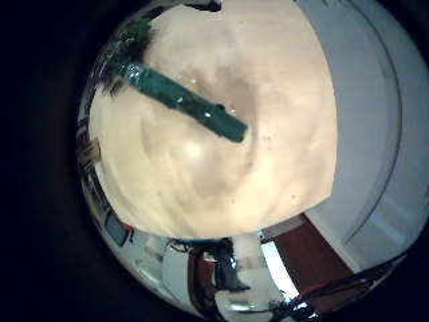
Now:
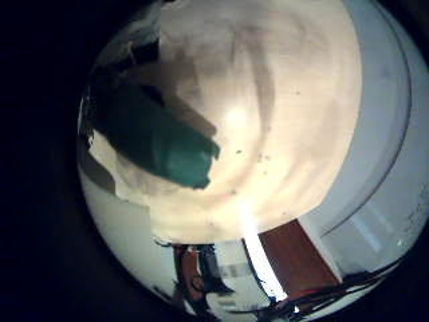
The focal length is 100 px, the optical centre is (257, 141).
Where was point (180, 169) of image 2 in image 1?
[231, 131]
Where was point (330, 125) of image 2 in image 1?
[308, 118]
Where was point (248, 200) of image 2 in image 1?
[261, 173]
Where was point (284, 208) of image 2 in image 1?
[292, 189]
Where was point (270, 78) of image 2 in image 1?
[263, 98]
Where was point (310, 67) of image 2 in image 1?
[284, 88]
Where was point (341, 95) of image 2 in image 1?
[311, 98]
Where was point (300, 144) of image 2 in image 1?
[288, 131]
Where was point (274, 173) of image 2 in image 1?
[275, 150]
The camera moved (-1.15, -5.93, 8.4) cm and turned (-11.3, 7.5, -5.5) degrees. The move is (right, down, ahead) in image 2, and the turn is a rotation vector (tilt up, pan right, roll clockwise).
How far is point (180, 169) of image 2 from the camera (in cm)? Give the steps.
Match in image 1: (231, 131)
Lens distortion: too large to triangulate
Depth by eye ≈ 4.3 cm
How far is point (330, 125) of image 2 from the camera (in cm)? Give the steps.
Match in image 1: (308, 118)
Lens distortion: too large to triangulate
Depth by eye ≈ 12.2 cm
